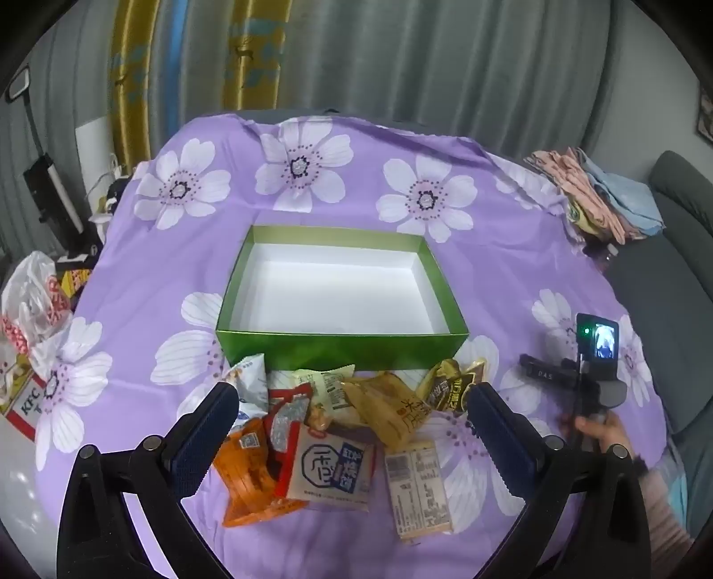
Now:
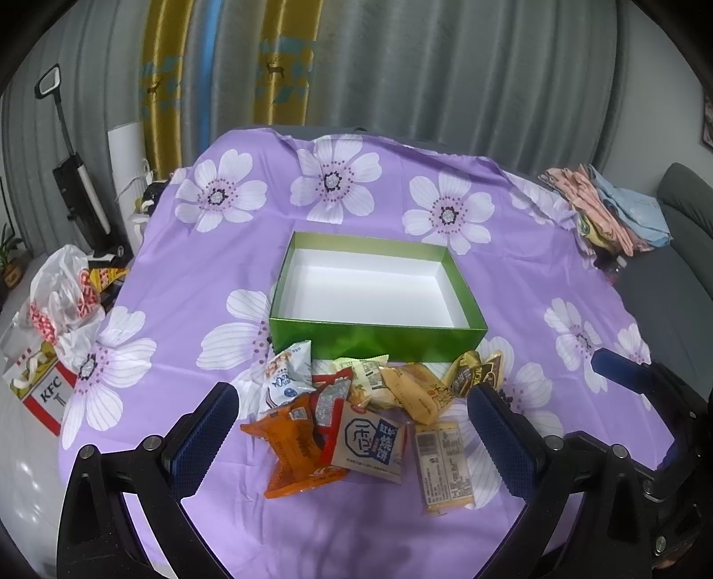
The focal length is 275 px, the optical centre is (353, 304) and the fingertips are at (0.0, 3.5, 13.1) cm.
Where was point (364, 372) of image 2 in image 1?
[325, 387]
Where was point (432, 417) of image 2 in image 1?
[402, 441]
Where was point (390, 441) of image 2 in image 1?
[355, 467]
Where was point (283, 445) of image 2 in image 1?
[232, 477]
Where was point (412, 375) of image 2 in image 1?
[379, 391]
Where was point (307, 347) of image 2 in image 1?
[260, 361]
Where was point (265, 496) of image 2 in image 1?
[224, 525]
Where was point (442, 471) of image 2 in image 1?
[416, 497]
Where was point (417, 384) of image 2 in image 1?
[385, 402]
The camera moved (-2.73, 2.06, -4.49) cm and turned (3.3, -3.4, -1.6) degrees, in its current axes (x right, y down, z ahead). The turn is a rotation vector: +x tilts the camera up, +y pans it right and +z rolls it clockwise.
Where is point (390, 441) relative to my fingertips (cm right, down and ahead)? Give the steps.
Match in image 1: (355, 467)
Lens distortion: too large to triangulate
Depth ≈ 25.6 cm
Right of the camera ≈ 3.8 cm
Down from the camera ≈ 14.2 cm
Offset = (right, down, depth) − fingertips = (3.8, 14.2, 25.6) − (0.0, 3.5, 13.1) = (3.8, 10.7, 12.5) cm
Is that point where the fingertips would close? no
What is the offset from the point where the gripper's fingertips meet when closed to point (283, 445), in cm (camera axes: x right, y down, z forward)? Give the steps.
Match in image 1: (232, 477)
Lens distortion: too large to triangulate
Depth ≈ 21.1 cm
Right of the camera ≈ -6.1 cm
Down from the camera ≈ 12.3 cm
Offset = (right, down, depth) − fingertips = (-6.1, 12.3, 21.1) − (0.0, 3.5, 13.1) = (-6.1, 8.8, 8.0) cm
Is that point where the fingertips would close? no
